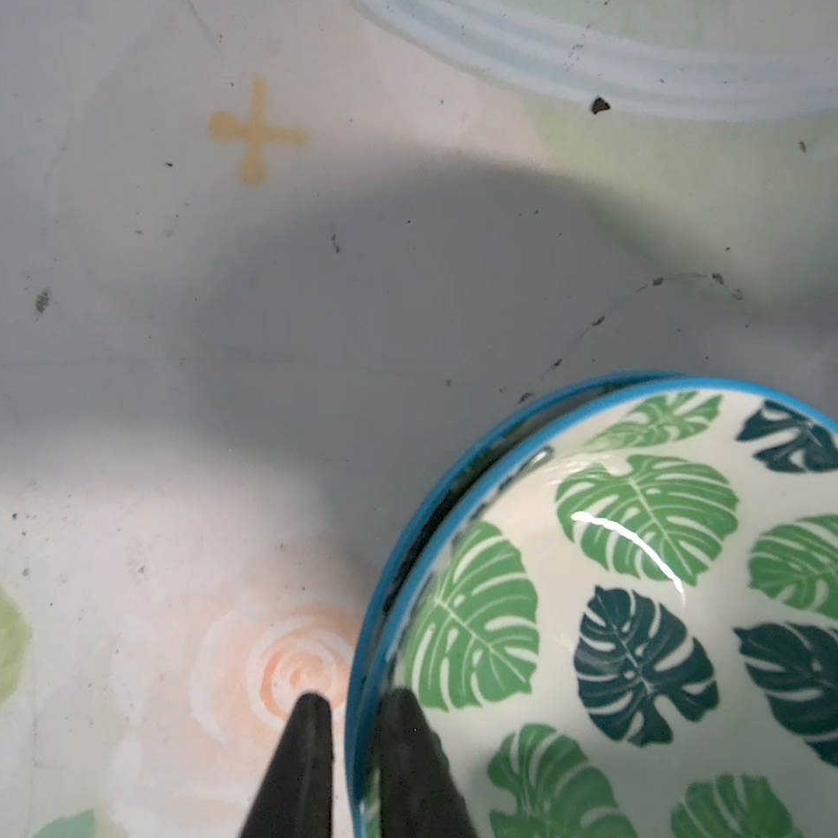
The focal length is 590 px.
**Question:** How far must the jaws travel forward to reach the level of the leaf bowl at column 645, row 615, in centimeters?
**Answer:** ~4.5 cm

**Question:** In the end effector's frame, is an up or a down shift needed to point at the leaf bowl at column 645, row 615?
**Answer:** Down

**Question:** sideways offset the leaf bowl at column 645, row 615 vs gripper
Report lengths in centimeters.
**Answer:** Right: 7.4 cm

